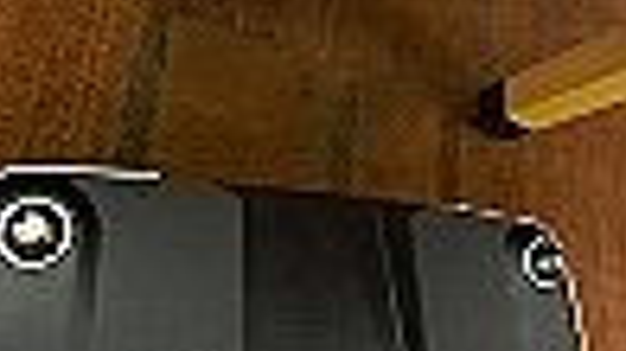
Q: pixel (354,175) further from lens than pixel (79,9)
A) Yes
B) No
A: A
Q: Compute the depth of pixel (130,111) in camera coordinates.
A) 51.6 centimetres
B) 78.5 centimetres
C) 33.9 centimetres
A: B
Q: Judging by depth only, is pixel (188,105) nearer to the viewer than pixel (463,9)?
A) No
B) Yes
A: B
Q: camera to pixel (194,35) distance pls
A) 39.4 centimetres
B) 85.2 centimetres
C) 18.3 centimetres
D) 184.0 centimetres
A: B
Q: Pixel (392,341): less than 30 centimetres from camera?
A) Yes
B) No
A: B
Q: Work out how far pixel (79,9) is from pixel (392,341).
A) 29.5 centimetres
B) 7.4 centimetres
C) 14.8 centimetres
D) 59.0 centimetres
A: D
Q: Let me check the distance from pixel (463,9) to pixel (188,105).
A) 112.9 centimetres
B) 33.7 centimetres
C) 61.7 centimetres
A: C
